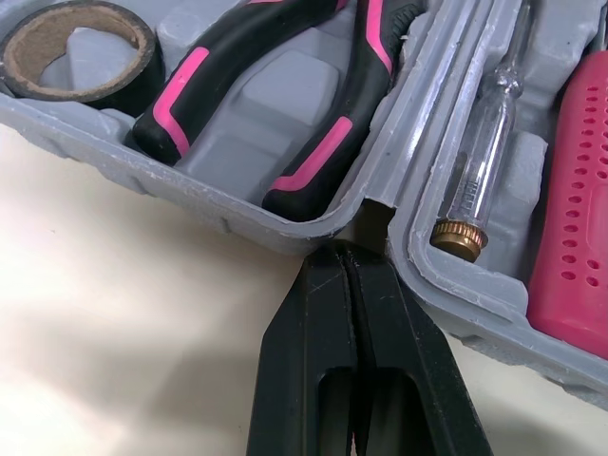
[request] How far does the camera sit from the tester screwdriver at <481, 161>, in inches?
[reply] 4.1
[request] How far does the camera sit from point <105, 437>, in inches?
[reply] 3.2
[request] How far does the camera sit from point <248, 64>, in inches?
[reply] 4.5
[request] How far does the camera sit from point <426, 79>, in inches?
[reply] 4.2
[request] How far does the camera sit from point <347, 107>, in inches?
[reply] 4.1
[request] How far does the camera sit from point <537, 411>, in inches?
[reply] 3.5
